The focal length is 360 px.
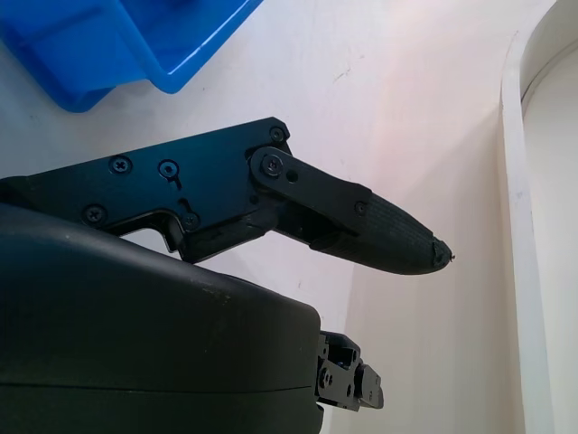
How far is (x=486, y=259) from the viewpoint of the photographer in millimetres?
460

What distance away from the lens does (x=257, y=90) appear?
0.33m

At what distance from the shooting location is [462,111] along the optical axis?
1.851 ft

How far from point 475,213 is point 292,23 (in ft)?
1.13

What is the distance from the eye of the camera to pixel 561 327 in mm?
464

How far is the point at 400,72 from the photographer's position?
0.63m

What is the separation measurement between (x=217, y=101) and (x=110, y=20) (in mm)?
148

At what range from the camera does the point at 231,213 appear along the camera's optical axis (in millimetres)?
83

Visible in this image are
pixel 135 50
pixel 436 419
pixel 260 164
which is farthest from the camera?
pixel 436 419

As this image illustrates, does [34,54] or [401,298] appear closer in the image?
[34,54]

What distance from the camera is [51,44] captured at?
0.15m

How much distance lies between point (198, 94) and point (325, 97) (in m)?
0.22

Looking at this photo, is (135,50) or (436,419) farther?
(436,419)

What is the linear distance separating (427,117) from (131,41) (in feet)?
1.75

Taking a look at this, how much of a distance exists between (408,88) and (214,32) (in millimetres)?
520

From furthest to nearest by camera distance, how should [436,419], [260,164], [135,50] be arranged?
1. [436,419]
2. [135,50]
3. [260,164]

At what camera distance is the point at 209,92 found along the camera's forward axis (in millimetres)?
271

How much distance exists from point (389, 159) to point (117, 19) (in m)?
0.49

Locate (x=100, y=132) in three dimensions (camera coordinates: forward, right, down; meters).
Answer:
(0.195, -0.109, -0.047)

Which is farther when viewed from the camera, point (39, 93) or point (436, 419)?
point (436, 419)

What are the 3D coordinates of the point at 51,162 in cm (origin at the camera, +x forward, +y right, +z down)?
(17.3, -12.1, -2.7)

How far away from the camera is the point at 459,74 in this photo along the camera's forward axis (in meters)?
0.59

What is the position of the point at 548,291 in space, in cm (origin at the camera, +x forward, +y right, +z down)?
(48.5, 34.8, 10.2)
